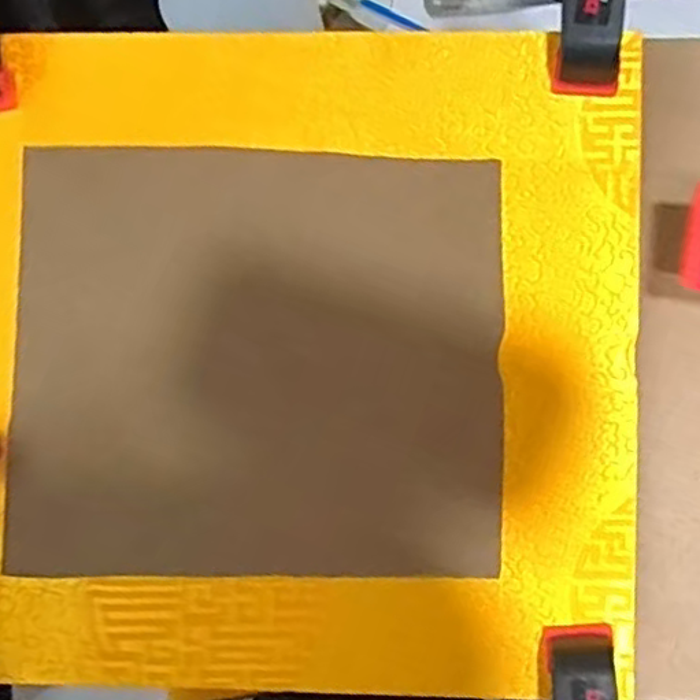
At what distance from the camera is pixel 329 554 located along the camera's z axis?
251 mm

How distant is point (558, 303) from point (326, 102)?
99mm

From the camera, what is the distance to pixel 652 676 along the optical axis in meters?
0.225

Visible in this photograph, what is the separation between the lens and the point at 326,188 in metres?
0.260

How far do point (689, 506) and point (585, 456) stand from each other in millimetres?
36

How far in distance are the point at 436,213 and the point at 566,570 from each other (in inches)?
4.65

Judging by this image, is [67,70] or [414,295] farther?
[67,70]

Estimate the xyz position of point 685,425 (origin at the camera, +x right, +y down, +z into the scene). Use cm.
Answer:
(10.5, 2.4, 23.4)

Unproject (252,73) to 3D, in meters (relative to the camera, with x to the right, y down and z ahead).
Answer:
(-0.029, -0.089, 0.274)

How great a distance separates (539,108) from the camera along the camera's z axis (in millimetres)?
248

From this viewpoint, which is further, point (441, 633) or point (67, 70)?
point (67, 70)

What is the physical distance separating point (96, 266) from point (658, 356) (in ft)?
0.593

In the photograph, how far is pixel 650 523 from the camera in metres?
0.235

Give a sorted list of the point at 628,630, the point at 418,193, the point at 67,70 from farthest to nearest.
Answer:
the point at 67,70 → the point at 418,193 → the point at 628,630

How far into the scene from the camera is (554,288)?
0.242 meters

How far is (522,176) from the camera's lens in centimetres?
24.7

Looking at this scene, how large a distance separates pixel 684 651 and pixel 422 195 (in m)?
0.162

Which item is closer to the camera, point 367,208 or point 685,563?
point 685,563

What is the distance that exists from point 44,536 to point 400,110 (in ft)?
0.575

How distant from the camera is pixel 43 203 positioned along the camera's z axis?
0.916 feet

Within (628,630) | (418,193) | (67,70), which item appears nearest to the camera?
(628,630)

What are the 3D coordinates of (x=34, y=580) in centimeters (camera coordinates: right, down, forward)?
(-9.6, 7.3, 26.6)

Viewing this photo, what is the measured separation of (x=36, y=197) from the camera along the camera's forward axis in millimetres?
280
